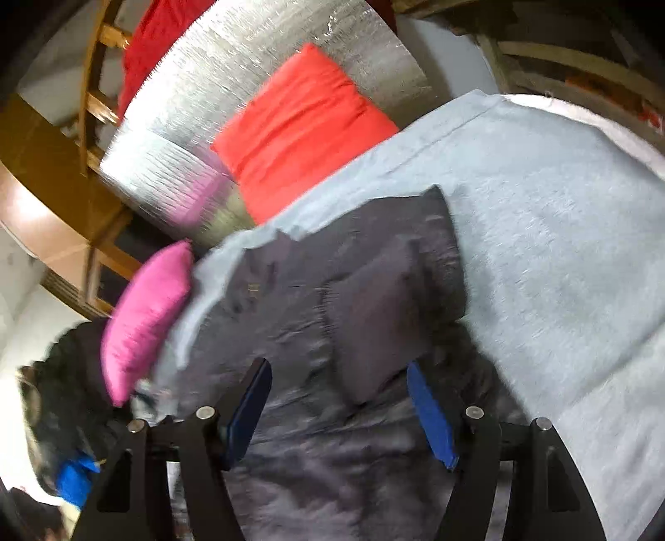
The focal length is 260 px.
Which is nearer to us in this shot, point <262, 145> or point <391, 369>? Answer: point <391, 369>
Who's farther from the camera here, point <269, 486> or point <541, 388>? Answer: point <269, 486>
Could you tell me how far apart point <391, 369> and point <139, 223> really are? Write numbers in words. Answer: thirty-nine inches
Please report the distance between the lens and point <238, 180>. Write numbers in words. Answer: twenty-two inches
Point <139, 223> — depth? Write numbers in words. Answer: twenty-eight inches
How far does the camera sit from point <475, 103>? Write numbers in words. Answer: ten inches
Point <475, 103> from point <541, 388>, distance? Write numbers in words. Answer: fifteen inches
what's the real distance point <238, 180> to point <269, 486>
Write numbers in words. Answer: twenty-five inches
